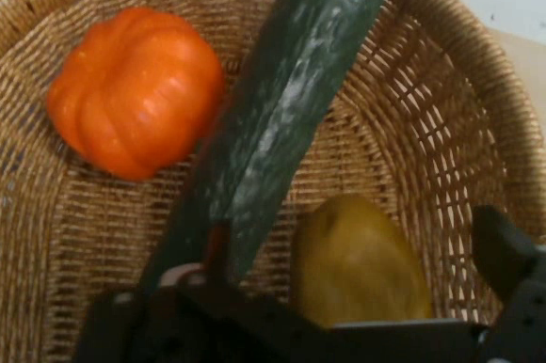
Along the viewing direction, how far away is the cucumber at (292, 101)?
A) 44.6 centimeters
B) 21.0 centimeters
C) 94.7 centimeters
B

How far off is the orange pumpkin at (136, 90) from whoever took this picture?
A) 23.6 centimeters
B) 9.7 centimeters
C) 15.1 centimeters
A

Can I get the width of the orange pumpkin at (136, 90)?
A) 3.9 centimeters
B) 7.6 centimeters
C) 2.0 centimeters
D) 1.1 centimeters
B

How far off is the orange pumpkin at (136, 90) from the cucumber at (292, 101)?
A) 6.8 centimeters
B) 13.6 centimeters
A

